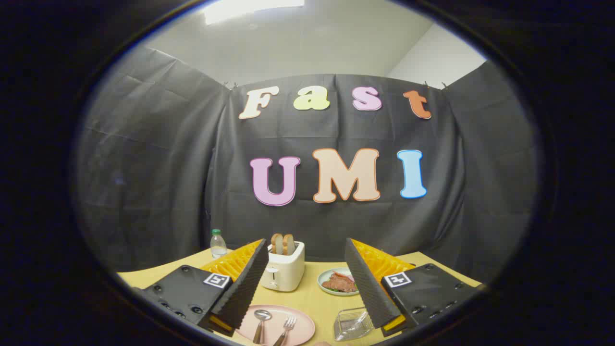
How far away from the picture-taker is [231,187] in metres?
0.89

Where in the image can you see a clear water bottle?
[218, 244]

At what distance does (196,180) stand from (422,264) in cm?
142.3

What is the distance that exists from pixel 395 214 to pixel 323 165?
19.29 inches

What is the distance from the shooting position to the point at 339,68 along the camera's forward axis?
1181 millimetres

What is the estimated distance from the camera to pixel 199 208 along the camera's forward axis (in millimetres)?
860

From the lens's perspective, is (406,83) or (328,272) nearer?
(328,272)

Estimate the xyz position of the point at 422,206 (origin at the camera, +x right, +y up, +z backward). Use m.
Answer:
(0.623, -0.177, -0.697)

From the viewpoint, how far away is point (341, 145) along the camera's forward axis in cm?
83.5

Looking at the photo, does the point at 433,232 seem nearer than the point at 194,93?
Yes

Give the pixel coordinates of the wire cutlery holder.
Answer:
(353,323)

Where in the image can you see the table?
[307, 298]

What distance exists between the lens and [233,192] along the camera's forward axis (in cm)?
88.4

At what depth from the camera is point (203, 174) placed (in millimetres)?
918

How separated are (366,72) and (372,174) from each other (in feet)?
4.53

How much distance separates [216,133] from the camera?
1003 millimetres

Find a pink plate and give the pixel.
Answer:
(300,331)

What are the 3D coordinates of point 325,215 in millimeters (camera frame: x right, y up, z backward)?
(76, -212, -789)

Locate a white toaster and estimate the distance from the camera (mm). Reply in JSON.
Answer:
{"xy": [283, 269], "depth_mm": 401}

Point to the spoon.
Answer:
(262,316)

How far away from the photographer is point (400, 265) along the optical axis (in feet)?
0.27

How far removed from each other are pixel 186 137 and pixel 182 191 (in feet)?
1.42
